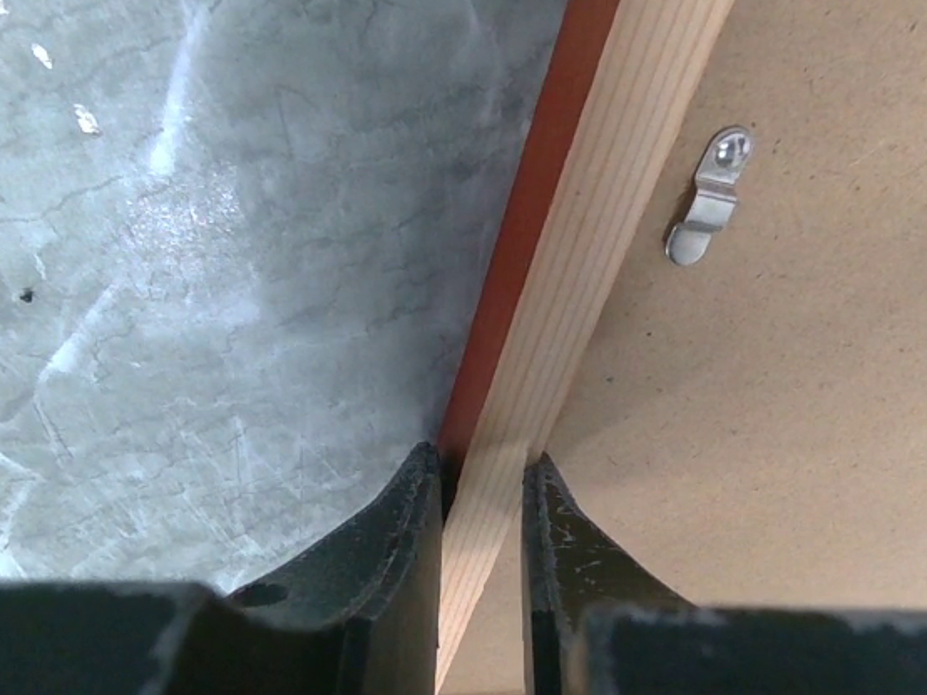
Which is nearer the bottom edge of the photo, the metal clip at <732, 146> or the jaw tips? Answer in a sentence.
The jaw tips are nearer the bottom of the photo than the metal clip at <732, 146>.
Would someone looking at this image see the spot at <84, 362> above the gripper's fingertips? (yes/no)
Yes.
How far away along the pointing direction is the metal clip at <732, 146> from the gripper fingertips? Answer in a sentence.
In the pointing direction, the distance still to close between the jaws and the metal clip at <732, 146> is 0.015 m.
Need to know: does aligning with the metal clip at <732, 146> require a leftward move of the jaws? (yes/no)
no
